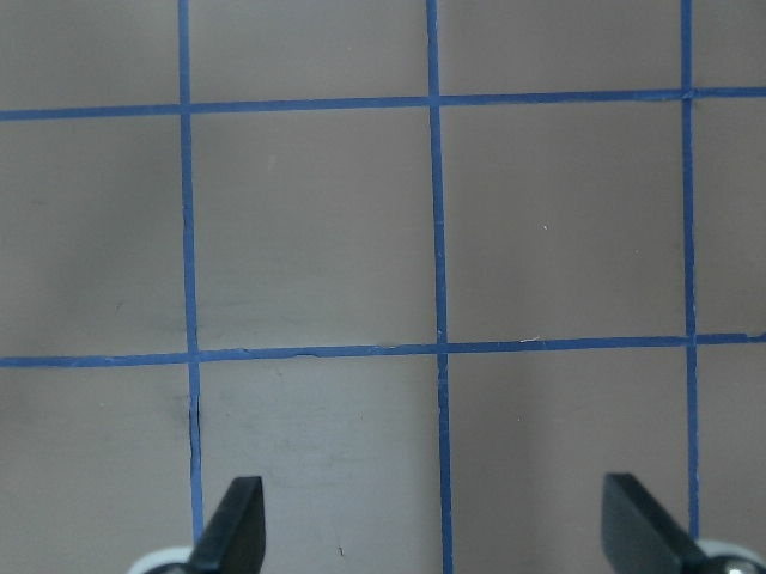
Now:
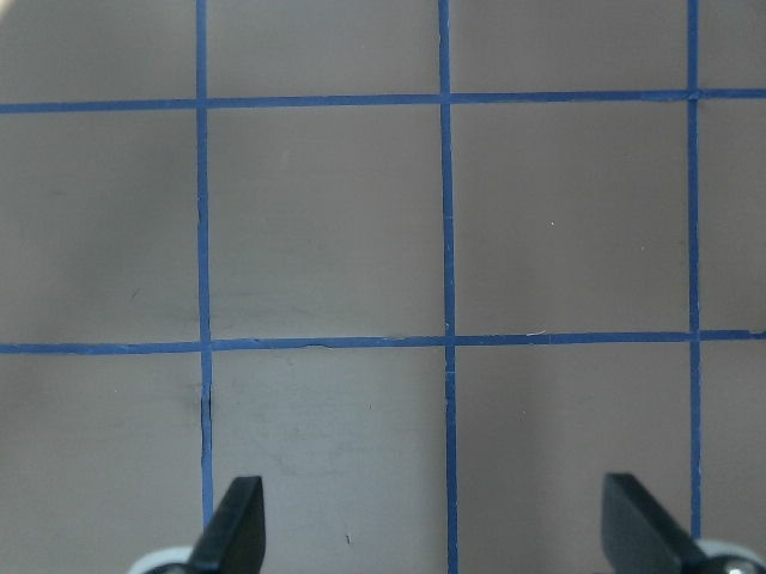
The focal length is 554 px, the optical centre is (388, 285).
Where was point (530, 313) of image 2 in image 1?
[524, 319]
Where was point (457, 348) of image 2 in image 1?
[450, 356]
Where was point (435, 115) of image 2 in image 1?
[424, 118]
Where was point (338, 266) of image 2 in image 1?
[327, 273]
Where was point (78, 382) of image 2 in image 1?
[63, 395]
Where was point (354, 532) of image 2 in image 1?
[347, 544]
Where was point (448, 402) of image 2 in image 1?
[441, 411]
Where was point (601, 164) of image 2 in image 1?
[594, 166]
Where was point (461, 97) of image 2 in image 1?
[451, 99]
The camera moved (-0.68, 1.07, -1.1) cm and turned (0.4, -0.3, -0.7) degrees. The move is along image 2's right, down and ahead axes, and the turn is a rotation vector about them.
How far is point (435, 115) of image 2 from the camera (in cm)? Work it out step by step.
Same point in image 1: (424, 118)
Lens distortion: small
Corrected for the turn = (424, 118) rotated by (-0.4, 0.3, 0.7) degrees = (429, 123)
Shift in y = 123 - 115 = 8 px, too small to triangulate
Depth: about 54.4 cm
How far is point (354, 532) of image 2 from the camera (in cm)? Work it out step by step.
Same point in image 1: (347, 544)
Lens distortion: small
Corrected for the turn = (347, 544) rotated by (-0.4, 0.3, 0.7) degrees = (347, 548)
Shift in y = 548 - 532 = 16 px
Pixels from centre = 548 - 285 = 263 px
Depth = (focal length * move down - pixels from centre * move ahead) / shift = (554 * 1.07 - 263 * (-1.1)) / 16 = (592.78 - (-289.3)) / 16 = 882.08 / 16 = 55.1 cm
